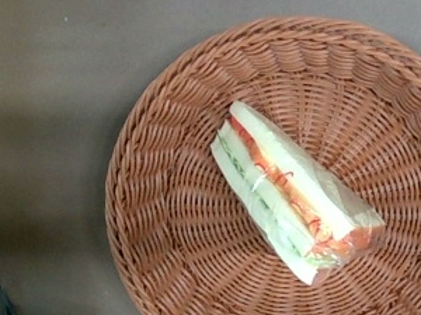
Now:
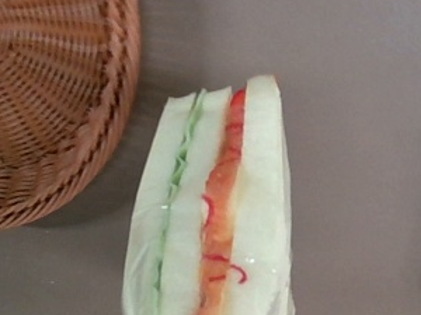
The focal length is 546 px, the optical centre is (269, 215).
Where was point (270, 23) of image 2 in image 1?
out of view
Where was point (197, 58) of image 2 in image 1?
out of view
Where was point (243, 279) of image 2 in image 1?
out of view
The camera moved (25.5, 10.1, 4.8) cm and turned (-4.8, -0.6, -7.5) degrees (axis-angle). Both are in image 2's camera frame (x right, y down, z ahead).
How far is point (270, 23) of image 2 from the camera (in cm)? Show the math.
In image 1: out of view, so can't triangulate
Estimated depth ≈ 39.2 cm
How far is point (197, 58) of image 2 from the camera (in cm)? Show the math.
In image 1: out of view, so can't triangulate
Estimated depth ≈ 40.4 cm
